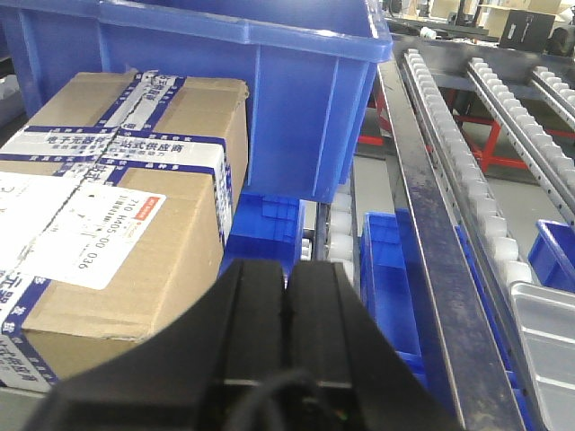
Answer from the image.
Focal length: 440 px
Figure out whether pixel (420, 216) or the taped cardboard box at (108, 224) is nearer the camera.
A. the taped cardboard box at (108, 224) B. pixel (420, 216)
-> A
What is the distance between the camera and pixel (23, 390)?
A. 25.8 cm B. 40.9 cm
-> A
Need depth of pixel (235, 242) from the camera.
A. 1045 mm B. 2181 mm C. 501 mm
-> A
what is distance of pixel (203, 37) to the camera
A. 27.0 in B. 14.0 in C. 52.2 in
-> B
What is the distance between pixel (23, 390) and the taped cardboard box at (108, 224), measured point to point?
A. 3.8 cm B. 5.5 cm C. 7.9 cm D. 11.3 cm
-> D
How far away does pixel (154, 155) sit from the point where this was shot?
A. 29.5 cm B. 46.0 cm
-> A
